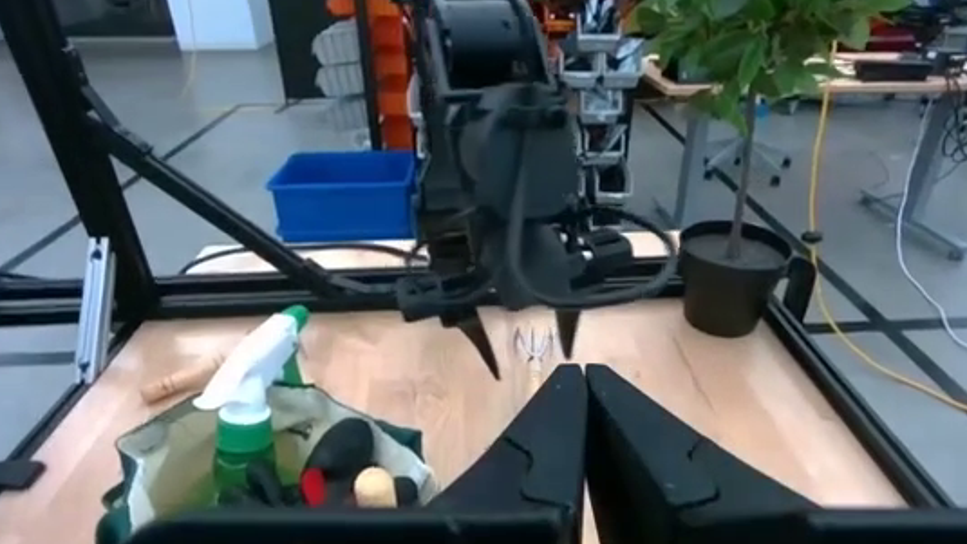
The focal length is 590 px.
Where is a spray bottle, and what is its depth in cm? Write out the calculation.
Position in the image: (262, 356)
Endpoints: (217, 493), (266, 321)
Apparent span = √((266 − 217)² + (493 − 321)²) = 179 px
Physical span ≈ 10.1 cm
Depth = focal length × physical span ÷ apparent span = 590 × 10.1 ÷ 179 = 33.3 cm
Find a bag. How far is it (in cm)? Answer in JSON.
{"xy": [167, 447], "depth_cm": 33.8}
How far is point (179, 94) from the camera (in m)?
4.70
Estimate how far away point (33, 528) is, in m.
0.44
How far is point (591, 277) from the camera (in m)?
0.45
